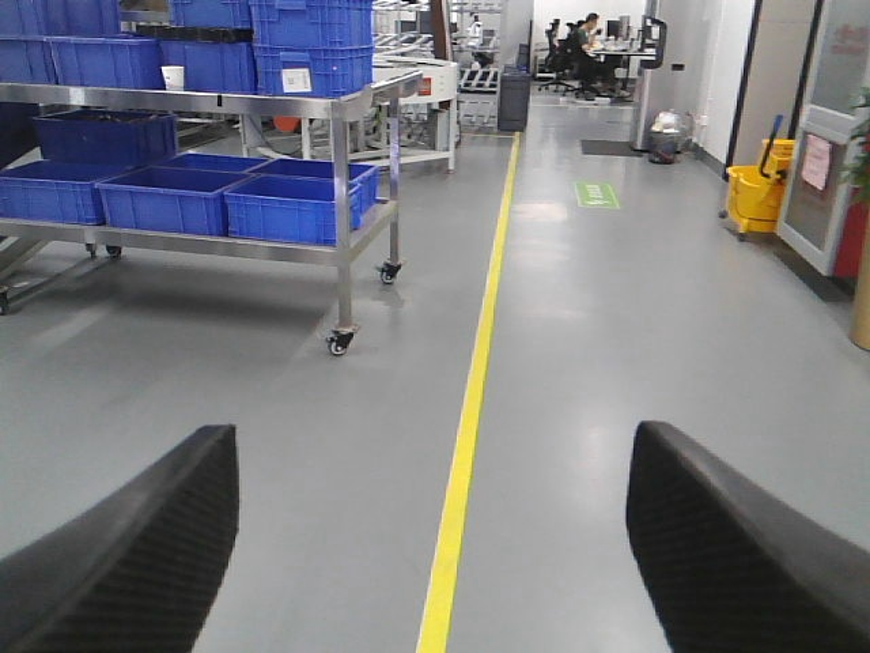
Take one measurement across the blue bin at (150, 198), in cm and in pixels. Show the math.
Actual size ≈ 44.5 cm
Edges: (103, 195), (223, 204)
Size in pixels = √((223 - 103)² + (204 - 195)²) = 120 px
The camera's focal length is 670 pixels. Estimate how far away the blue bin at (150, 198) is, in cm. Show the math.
Depth = focal length × actual size / size in pixels = 670 × 44.5 / 120 = 248.5 cm
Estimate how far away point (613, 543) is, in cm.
139.1
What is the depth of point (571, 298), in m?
2.993
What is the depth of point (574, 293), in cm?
304.3
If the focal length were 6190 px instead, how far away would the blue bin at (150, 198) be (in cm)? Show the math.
Depth = focal length × actual size / size in pixels = 6190 × 44.5 / 120 = 2295.5 cm
